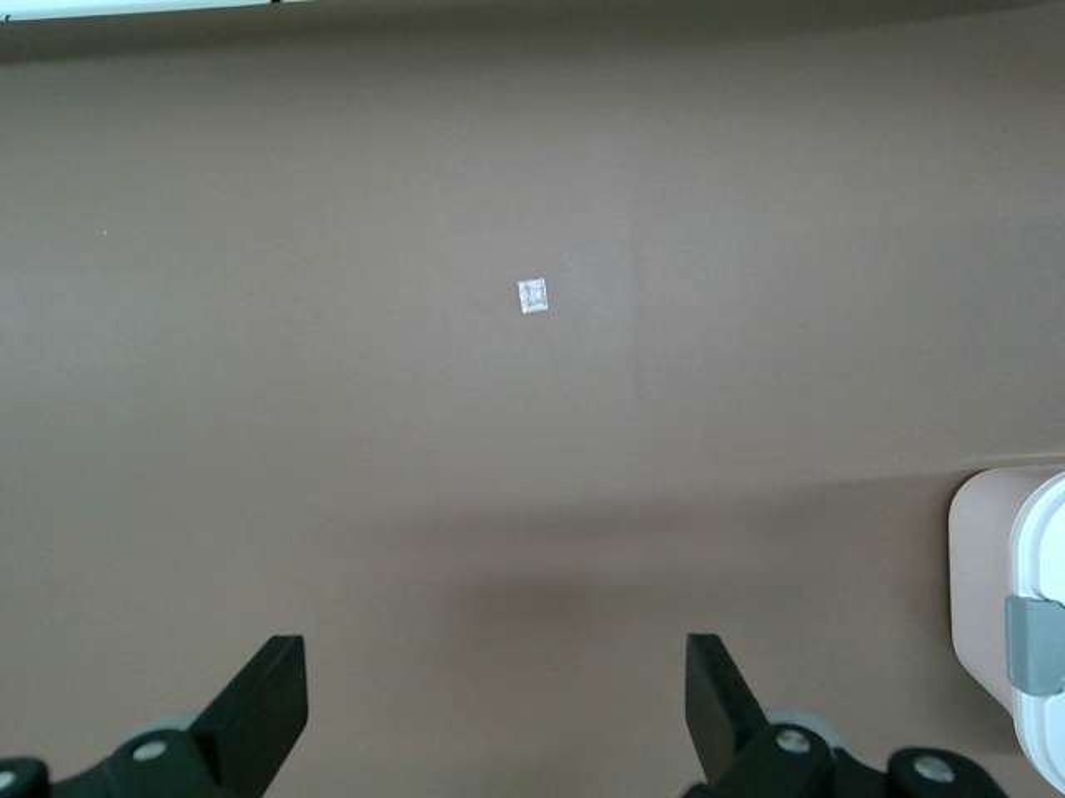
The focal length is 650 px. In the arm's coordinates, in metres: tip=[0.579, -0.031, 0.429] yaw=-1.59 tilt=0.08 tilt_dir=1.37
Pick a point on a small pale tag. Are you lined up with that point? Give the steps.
Small pale tag: at (533, 296)
Where the gripper would land: (564, 442)
Offset right in the image ≈ -0.026 m
Offset up in the image ≈ 0.129 m
Image right, in the arm's axes = (cos(yaw), sin(yaw)) = (cos(-1.59), sin(-1.59)) = (-0.019, -1.000)
Image up, in the arm's axes = (-sin(yaw), cos(yaw)) = (1.000, -0.019)
Move = offset right × image right + offset up × image up = -0.026 × (-0.019, -1.000) + 0.129 × (1.000, -0.019) = (0.129, 0.024) m
Target = tip + move = (0.579, -0.031) + (0.129, 0.024) = (0.708, -0.007) m
Length of the move = √(0.129² + 0.024²) = 0.131 m
Lined up (within 0.02 m)? 0.131 ≥ 0.02, so no
